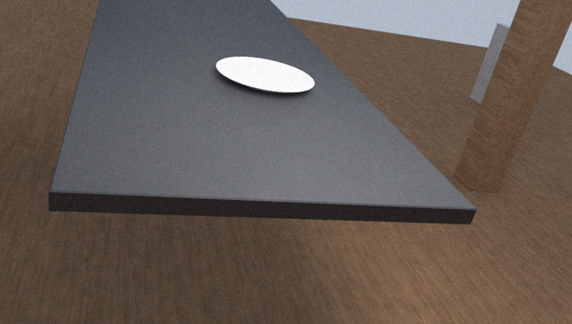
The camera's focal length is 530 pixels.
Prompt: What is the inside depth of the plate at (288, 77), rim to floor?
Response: 1.3 cm.

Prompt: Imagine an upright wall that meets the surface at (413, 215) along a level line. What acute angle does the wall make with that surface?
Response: 0 degrees.

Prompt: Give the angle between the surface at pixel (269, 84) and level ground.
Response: 0 degrees.

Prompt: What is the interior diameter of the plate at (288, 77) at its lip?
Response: 20.7 cm.

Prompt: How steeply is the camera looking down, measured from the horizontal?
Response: 26 degrees.

